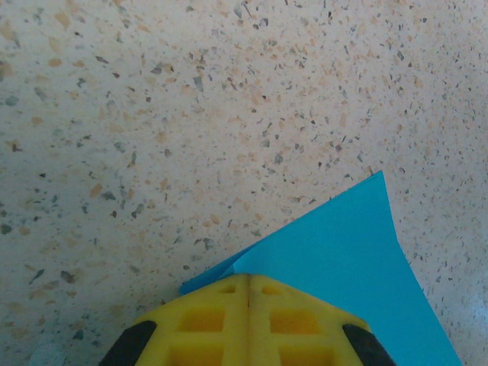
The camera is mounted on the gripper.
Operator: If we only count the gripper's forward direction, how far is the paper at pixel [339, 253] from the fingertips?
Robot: Approx. 2.4 cm.
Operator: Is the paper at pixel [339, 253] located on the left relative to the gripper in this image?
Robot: no
